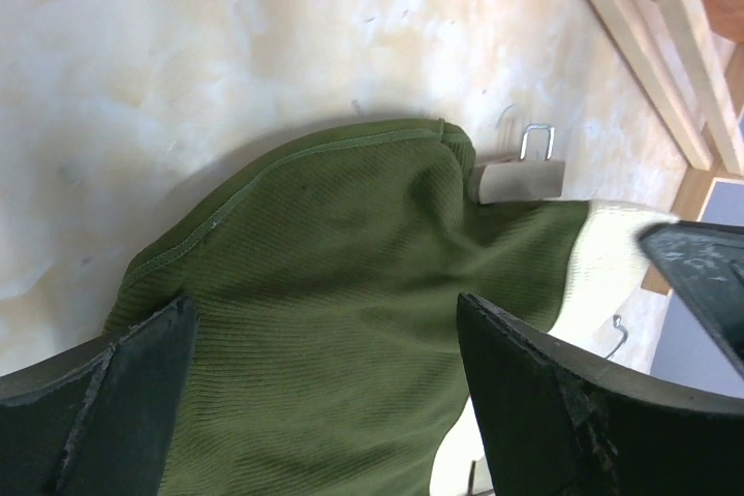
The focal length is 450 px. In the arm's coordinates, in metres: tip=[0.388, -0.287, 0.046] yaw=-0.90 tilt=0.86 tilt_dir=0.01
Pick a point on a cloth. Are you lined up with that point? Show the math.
Cloth: at (326, 257)
Where the gripper would land, going straight down: (288, 287)
Gap right in the picture ~ 0.018 m
Gap up in the picture ~ 0.009 m
Picture right, in the arm's axes = (cos(yaw), sin(yaw)) = (cos(-0.90), sin(-0.90)) = (0.622, -0.783)
Picture up, in the arm's axes = (-sin(yaw), cos(yaw)) = (0.783, 0.622)
Move = gap right * picture right + gap up * picture up = 0.018 * (0.622, -0.783) + 0.009 * (0.783, 0.622) = (0.018, -0.008) m
New position = tip + move = (0.388, -0.287) + (0.018, -0.008) = (0.406, -0.295) m
Distance to move = sqrt(0.018**2 + (-0.008)**2) = 0.01970 m
Lined up (within 0.02 m)? 0.01970 < 0.02, so yes
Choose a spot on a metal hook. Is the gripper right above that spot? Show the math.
Metal hook: at (620, 343)
Where the gripper would land, going straight down: (288, 287)
Gap right in the picture ~ 0.421 m
Gap up in the picture ~ -0.149 m
Picture right, in the arm's axes = (cos(yaw), sin(yaw)) = (cos(-0.90), sin(-0.90)) = (0.622, -0.783)
Picture up, in the arm's axes = (-sin(yaw), cos(yaw)) = (0.783, 0.622)
Move = gap right * picture right + gap up * picture up = 0.421 * (0.622, -0.783) + (-0.149) * (0.783, 0.622) = (0.145, -0.422) m
New position = tip + move = (0.388, -0.287) + (0.145, -0.422) = (0.533, -0.709) m
Distance to move = sqrt(0.145**2 + (-0.422)**2) = 0.446 m
Lined up (within 0.02 m)? 0.446 >= 0.02, so no
